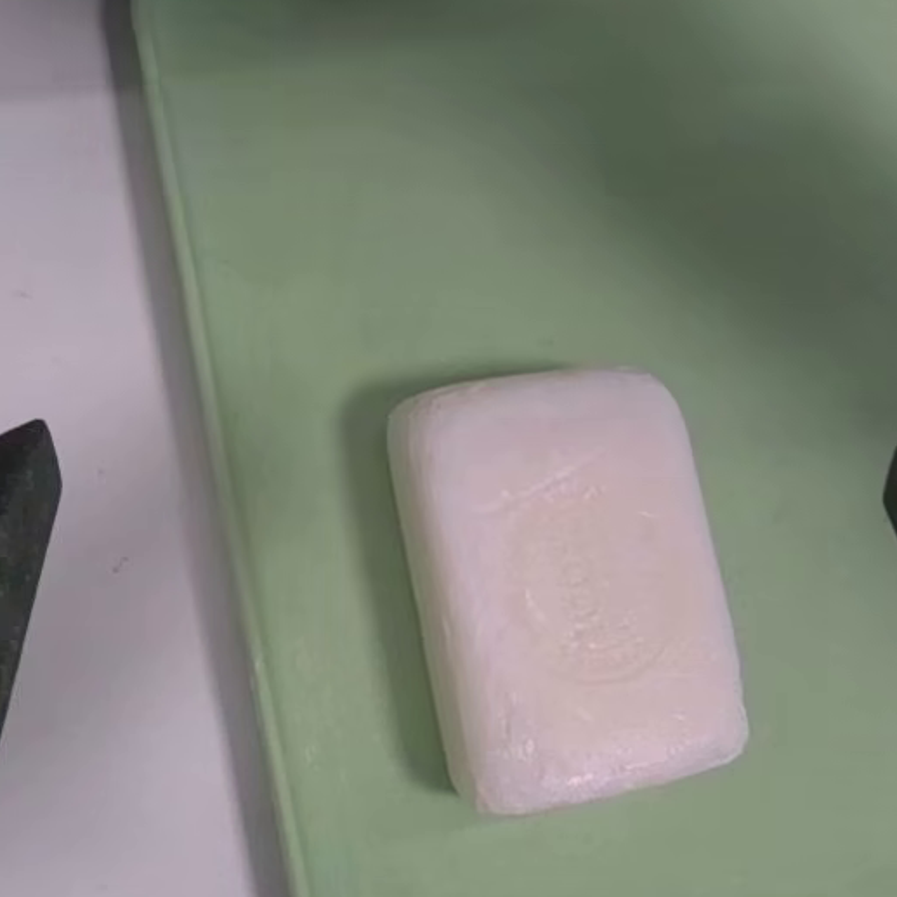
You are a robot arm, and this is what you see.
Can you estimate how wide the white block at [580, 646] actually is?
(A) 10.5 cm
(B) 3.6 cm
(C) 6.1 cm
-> C
